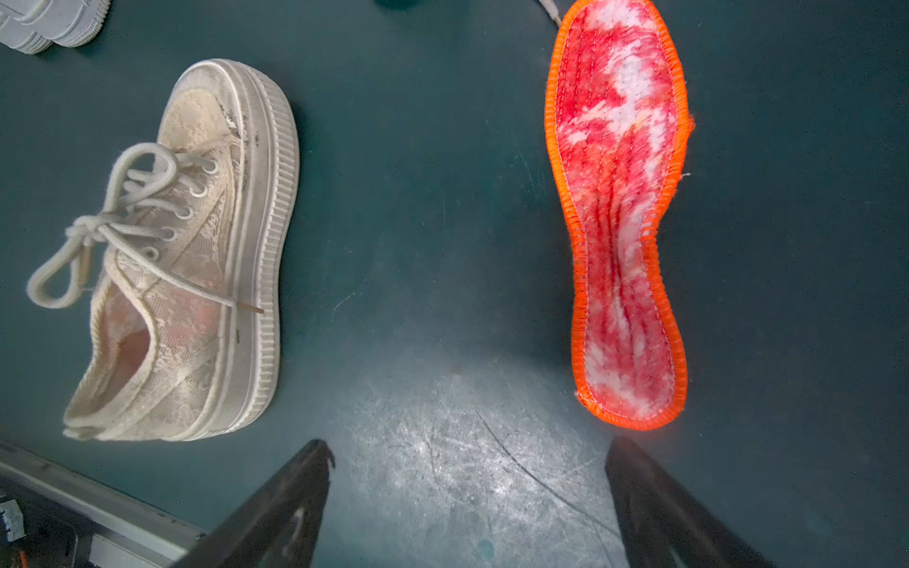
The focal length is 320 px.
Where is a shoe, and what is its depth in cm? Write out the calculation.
Pixel: (191, 221)
Edges: (141, 439), (178, 80)
Size in the image = √((178 - 141)² + (439 - 80)²) = 361 px
True size ≈ 22.8 cm
Depth = focal length × true size / size in the image = 320 × 22.8 / 361 = 20.2 cm
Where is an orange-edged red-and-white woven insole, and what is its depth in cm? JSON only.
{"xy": [620, 125], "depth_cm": 18.2}
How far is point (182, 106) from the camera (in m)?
0.227
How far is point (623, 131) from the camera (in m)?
0.181
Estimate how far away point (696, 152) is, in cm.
18.2
